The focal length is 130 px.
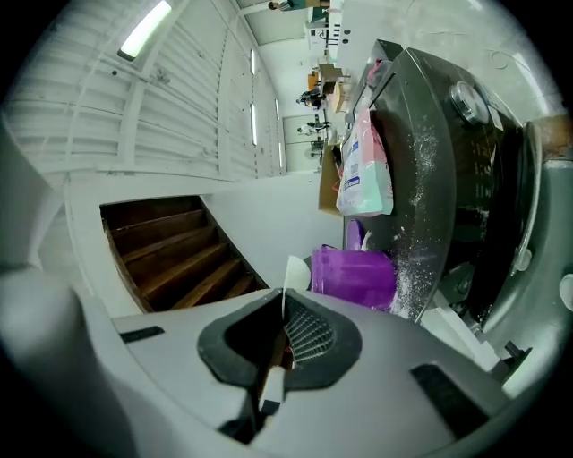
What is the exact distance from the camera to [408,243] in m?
0.181

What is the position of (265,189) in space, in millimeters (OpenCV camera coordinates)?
(-260, -443, 1660)

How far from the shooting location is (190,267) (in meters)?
1.055

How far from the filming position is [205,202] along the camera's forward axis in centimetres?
171.0

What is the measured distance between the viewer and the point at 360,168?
241mm

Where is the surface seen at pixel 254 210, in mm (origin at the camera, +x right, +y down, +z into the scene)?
(-399, -173, 1686)

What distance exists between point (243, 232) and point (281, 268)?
70.0 cm

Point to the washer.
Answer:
(430, 135)

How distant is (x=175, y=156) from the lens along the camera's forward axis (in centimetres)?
132.0

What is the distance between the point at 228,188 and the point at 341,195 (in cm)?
191.3

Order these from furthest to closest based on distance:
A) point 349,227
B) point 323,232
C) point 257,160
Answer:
point 257,160, point 323,232, point 349,227

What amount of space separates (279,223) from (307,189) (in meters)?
0.542

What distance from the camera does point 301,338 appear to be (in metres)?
0.080

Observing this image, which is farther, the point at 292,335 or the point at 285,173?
the point at 285,173

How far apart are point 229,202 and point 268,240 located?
714mm

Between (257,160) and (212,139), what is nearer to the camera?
(212,139)

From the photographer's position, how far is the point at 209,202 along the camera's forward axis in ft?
5.618

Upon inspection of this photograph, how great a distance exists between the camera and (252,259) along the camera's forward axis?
174.8 cm
